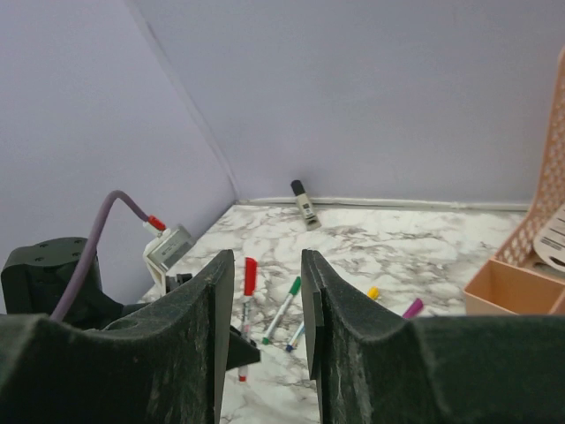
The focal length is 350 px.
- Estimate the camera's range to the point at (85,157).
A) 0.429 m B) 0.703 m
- B)
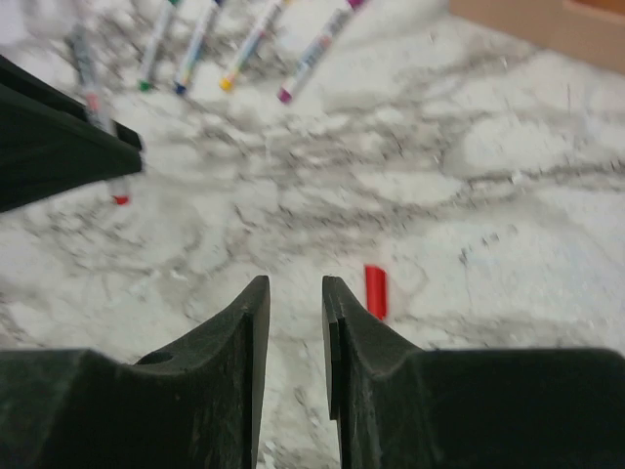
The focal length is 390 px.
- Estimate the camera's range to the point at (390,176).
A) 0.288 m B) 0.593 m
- A)
